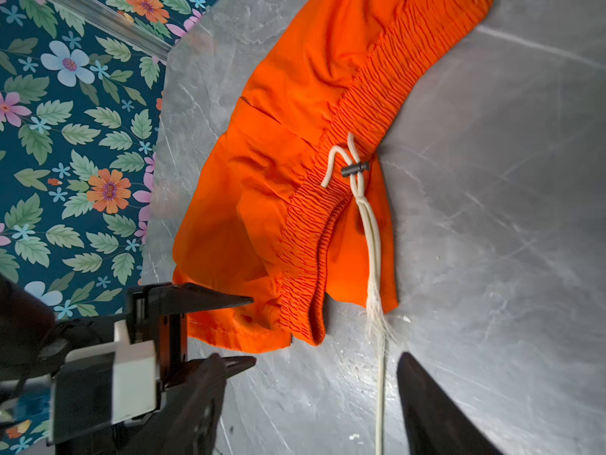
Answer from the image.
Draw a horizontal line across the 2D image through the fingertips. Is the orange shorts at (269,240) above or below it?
The orange shorts at (269,240) appears above the fingertips in the 2D image.
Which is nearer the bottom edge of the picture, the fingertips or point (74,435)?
Point (74,435) is nearer the bottom of the picture than the fingertips.
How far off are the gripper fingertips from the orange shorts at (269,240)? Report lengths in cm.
Distance is 17.1 cm.
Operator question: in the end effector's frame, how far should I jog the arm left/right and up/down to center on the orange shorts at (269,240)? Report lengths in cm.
The sideways and vertical offset from the gripper's axis to the orange shorts at (269,240) is 3.6 cm to the left and 4.7 cm down.
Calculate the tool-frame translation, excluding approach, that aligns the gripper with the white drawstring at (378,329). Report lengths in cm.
Move 5.7 cm to the right and 7.4 cm down.
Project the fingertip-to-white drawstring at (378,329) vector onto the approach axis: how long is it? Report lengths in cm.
8.0 cm along the approach axis.
